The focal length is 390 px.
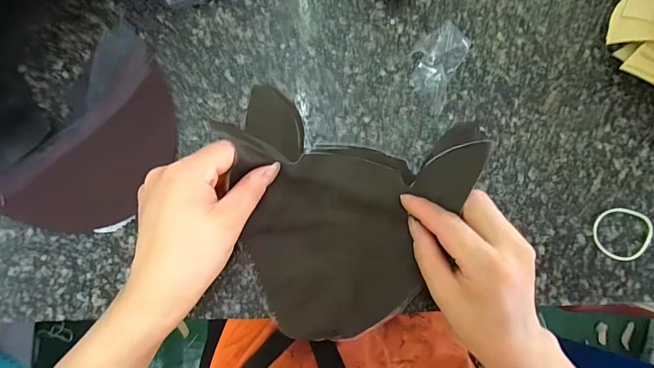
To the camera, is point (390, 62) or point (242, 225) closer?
point (242, 225)

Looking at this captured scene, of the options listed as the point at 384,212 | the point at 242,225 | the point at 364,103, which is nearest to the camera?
the point at 242,225

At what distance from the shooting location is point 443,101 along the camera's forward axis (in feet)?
1.09

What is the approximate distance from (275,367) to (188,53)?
31.1 cm

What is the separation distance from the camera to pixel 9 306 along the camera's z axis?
305 mm

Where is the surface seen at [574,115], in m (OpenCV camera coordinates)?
(0.213, -0.059, 0.334)

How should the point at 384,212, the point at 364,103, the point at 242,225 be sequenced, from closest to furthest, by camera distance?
the point at 242,225
the point at 384,212
the point at 364,103

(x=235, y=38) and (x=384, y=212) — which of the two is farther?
(x=235, y=38)

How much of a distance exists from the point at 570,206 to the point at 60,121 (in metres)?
0.43

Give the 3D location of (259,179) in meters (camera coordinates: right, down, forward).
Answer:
(-0.049, -0.003, 0.278)

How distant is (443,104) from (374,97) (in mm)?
60

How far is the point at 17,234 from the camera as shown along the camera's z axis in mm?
310

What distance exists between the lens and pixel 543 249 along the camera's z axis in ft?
1.04

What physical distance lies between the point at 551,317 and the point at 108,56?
1.14 meters

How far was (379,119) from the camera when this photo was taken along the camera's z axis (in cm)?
33.0

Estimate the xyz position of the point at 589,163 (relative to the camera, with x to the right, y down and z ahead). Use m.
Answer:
(0.221, -0.017, 0.327)

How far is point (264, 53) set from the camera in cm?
33.6

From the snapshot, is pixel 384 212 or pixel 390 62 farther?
pixel 390 62

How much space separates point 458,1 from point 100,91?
0.32 metres

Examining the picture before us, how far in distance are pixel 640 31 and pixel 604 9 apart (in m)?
0.05

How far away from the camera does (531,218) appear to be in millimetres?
322

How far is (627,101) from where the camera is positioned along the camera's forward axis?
33.5 centimetres

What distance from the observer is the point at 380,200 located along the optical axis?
29.9 centimetres
